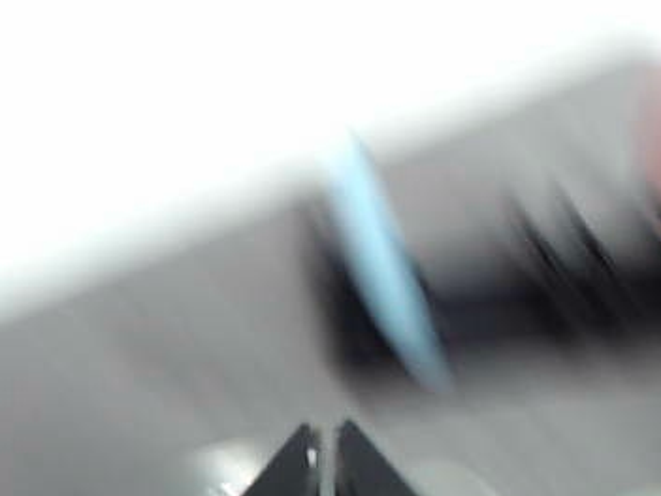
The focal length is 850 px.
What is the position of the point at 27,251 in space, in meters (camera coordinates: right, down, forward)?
(-0.281, 0.003, 0.797)

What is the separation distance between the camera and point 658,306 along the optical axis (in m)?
0.768

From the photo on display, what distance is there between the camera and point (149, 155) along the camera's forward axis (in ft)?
2.694

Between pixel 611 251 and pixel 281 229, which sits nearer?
pixel 611 251

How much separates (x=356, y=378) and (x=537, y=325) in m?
0.173

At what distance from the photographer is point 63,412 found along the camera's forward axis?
2.400 ft

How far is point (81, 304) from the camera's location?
84.0 cm

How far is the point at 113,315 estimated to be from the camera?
0.823 metres

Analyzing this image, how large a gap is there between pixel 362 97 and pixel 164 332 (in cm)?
33.2

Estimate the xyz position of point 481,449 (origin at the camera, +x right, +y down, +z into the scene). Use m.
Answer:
(0.121, 0.161, 0.685)

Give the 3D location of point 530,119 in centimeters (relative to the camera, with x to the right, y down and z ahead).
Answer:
(25.3, -16.2, 108.0)

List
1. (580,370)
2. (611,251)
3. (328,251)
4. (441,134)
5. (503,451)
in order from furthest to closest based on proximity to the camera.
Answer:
(441,134) > (328,251) > (611,251) > (580,370) > (503,451)

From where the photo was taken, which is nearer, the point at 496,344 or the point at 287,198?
the point at 496,344

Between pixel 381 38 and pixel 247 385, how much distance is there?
38.7 cm

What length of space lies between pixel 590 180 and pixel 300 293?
0.371 m

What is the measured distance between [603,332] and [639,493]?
148mm

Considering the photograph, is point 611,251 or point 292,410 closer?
point 292,410

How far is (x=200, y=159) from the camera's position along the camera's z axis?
855 mm

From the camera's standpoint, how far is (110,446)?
700 millimetres

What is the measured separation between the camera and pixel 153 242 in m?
0.868

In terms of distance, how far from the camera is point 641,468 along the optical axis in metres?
0.668

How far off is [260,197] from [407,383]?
0.962 feet

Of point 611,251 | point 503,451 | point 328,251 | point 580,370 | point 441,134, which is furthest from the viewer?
point 441,134
